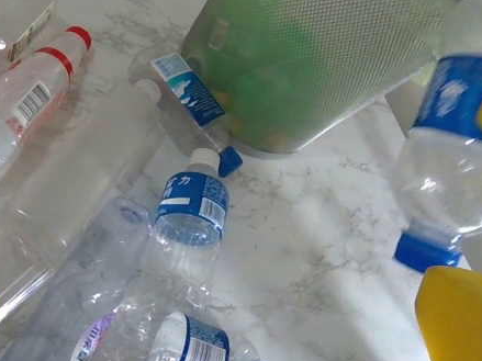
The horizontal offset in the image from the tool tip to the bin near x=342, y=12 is 4.4 in right.
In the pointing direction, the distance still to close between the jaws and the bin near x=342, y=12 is 11.6 in.
